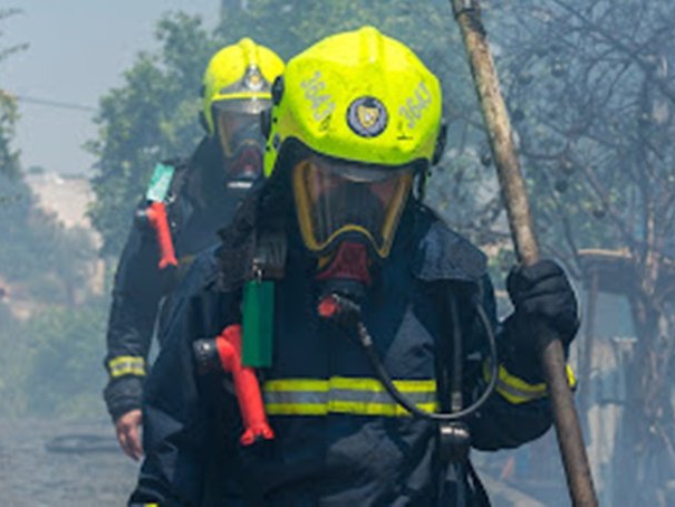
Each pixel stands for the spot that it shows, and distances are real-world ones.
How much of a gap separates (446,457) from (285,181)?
0.78m

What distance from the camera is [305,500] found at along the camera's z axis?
3.88 metres

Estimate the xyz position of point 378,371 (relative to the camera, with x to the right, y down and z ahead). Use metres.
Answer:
(0.10, 0.27, 3.89)

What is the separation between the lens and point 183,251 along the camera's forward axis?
23.2ft

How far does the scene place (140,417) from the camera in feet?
20.8

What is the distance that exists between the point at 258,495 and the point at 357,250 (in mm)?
622

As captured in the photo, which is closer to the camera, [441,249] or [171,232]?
[441,249]

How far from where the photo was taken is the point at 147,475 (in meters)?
3.94

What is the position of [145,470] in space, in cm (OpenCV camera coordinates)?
(-46, 52, 397)

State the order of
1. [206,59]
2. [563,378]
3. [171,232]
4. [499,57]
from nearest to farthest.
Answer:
1. [563,378]
2. [171,232]
3. [499,57]
4. [206,59]

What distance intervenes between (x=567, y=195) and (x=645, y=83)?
11.6 feet

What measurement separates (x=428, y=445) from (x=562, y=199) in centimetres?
1102

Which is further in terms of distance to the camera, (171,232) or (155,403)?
(171,232)

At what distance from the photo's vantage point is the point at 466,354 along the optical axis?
160 inches

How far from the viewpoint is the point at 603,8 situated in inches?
895

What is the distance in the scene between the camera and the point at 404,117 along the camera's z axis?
3.97m

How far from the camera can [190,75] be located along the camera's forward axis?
23858mm

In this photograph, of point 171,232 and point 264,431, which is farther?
point 171,232

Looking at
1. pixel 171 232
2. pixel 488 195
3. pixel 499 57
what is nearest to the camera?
pixel 171 232

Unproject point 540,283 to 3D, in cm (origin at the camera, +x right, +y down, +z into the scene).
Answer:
(45, 7, 372)

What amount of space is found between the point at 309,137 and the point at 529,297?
0.66 metres

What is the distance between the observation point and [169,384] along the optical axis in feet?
13.1

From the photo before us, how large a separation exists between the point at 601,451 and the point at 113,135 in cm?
1149
